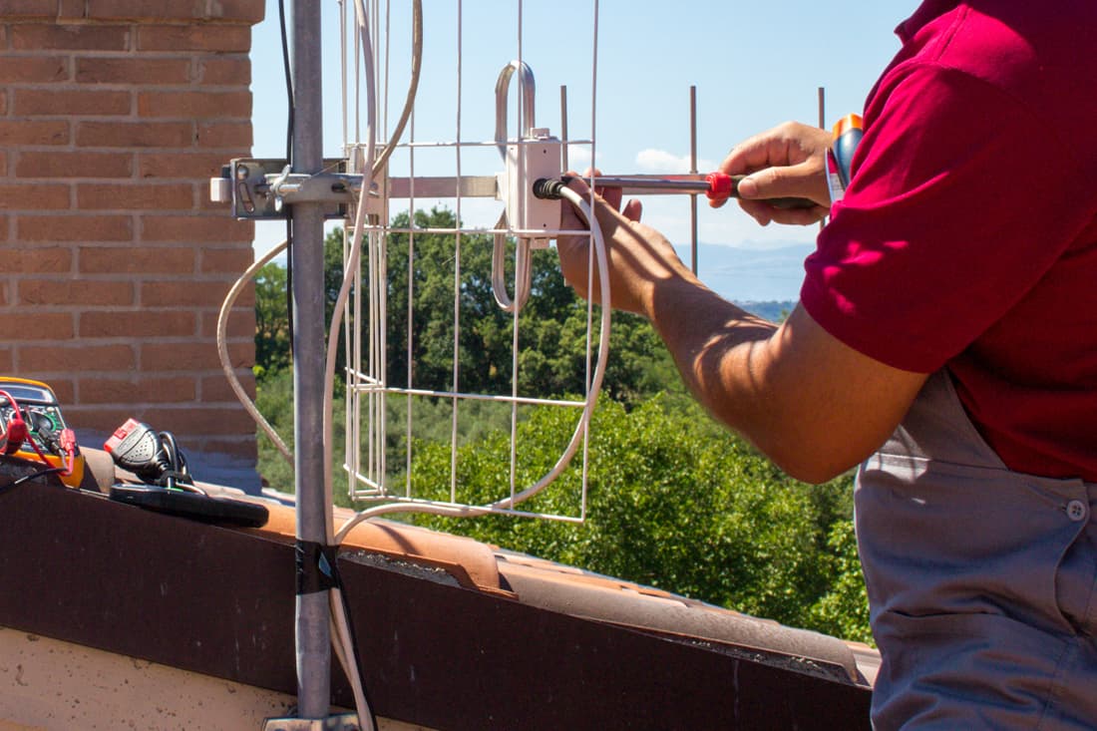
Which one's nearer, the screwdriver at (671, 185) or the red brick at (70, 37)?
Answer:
The screwdriver.
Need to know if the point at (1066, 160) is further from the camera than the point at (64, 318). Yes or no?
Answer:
No.
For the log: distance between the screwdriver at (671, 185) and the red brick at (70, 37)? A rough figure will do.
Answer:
1.9 m.
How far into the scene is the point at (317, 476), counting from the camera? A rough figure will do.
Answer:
1.7 m.
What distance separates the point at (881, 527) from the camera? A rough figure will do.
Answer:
1.7 m.
